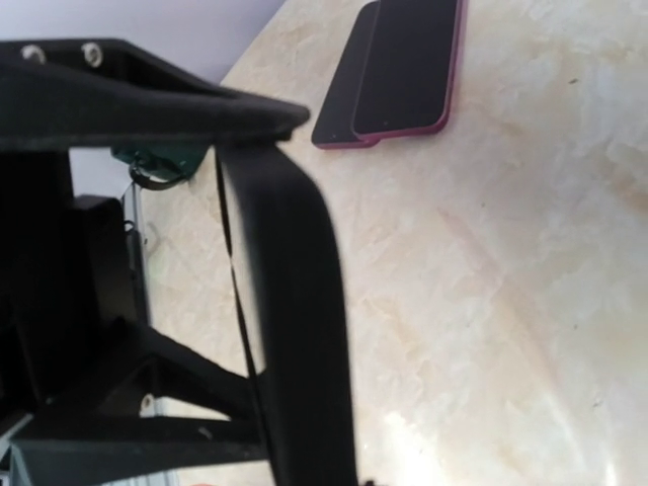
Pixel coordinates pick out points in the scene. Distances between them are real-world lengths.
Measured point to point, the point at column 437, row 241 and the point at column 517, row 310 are 2.7 inches apart.
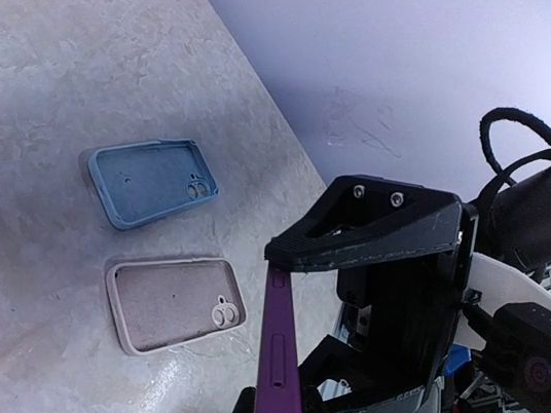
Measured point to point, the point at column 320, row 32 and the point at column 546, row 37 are 17.8 inches apart.
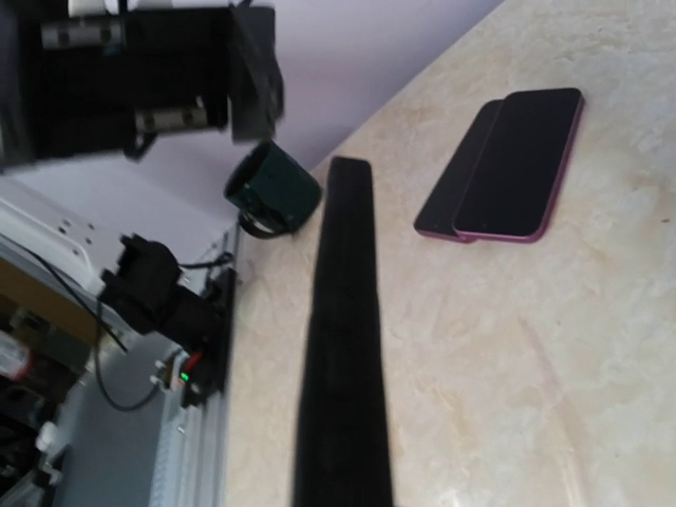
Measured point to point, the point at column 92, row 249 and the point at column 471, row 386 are 16.0 inches apart.
